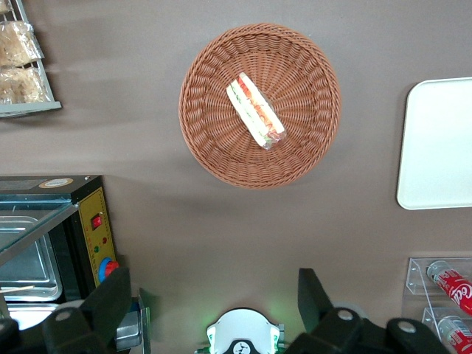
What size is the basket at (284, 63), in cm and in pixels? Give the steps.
True size ≈ 29.1 cm
Edges: (259, 23), (259, 188)
Apparent size = 188 − 23 = 165 px
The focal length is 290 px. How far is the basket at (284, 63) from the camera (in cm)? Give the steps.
Depth = focal length × true size ÷ apparent size = 290 × 29.1 ÷ 165 = 51.1 cm
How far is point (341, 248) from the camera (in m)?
0.663
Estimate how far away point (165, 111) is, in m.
0.580
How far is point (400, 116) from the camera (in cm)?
56.3
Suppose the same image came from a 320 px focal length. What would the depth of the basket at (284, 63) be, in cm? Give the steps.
Depth = focal length × true size ÷ apparent size = 320 × 29.1 ÷ 165 = 56.4 cm
